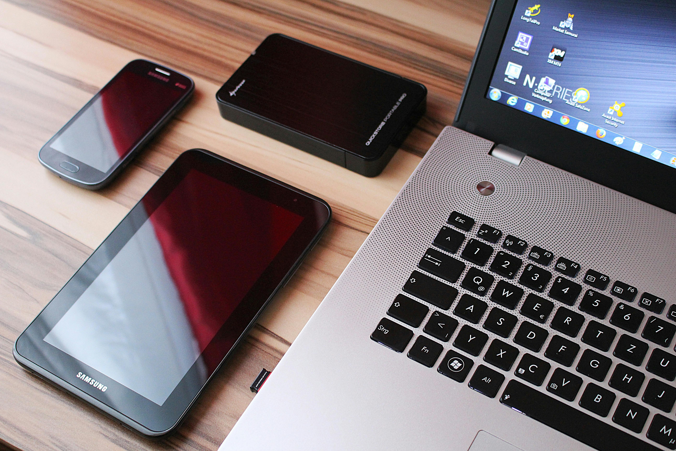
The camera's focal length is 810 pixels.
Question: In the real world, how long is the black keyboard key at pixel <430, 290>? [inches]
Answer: 1.1 in.

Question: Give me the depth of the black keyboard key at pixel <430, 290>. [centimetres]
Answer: 43.1 cm.

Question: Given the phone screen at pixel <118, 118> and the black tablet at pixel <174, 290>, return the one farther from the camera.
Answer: The phone screen.

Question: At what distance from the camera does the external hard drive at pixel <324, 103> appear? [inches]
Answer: 20.1 in.

